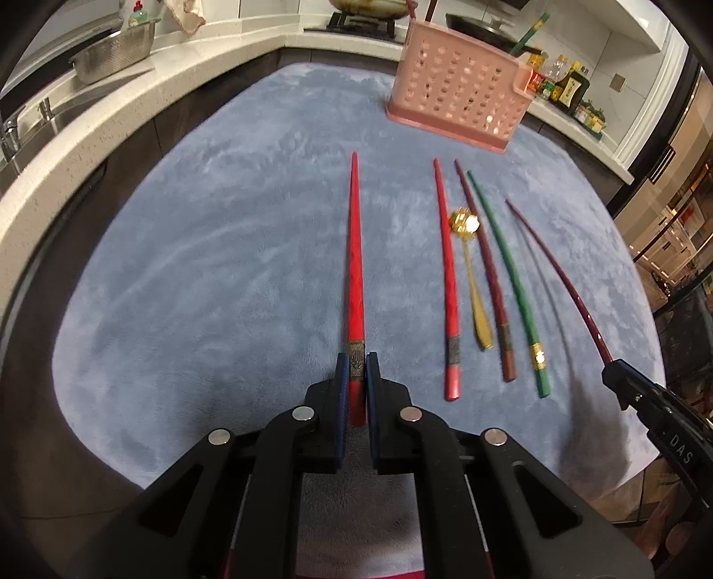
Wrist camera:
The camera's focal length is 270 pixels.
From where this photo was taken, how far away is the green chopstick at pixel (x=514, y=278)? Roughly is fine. Around 197mm.
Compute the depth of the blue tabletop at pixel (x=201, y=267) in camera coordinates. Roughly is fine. Around 158mm.
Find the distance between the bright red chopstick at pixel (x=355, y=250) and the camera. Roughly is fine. Around 179mm.
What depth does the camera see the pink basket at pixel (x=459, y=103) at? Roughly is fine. Around 269mm.
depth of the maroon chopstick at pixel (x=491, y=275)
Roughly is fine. Around 193mm.
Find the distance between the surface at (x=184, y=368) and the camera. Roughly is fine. Around 126mm.
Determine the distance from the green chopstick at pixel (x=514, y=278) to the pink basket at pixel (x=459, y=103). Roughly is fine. Around 236mm.
